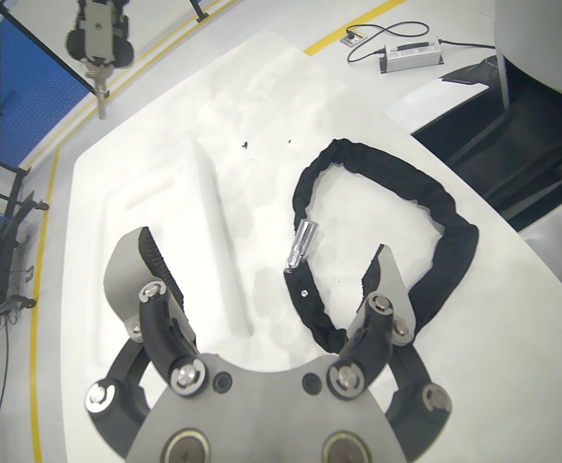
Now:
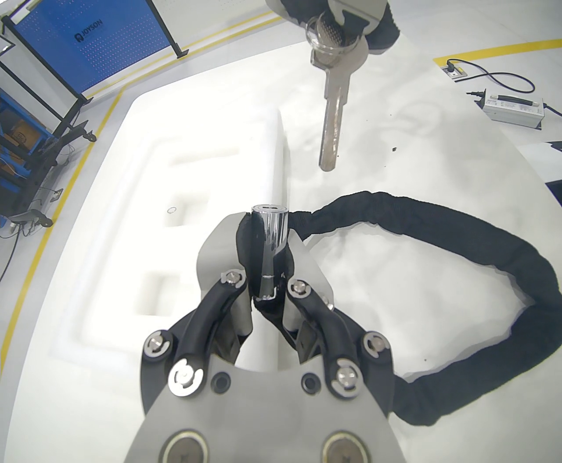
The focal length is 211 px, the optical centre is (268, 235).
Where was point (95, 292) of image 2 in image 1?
[100, 328]
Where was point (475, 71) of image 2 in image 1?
[373, 30]
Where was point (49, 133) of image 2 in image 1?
[1, 217]
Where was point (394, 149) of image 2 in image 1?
[289, 141]
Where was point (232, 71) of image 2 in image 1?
[152, 111]
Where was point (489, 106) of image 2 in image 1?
[391, 59]
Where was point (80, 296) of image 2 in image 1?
[89, 336]
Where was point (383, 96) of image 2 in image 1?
[274, 99]
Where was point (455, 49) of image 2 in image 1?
[349, 18]
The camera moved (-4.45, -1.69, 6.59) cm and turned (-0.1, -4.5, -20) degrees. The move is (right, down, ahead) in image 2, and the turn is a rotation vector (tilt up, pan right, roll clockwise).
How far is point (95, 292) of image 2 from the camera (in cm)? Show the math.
Same point in image 1: (100, 328)
Lens distortion: too large to triangulate
Depth by eye ≈ 20.6 cm
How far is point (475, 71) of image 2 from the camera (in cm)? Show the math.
Same point in image 1: (373, 30)
Lens distortion: too large to triangulate
Depth by eye ≈ 102.9 cm
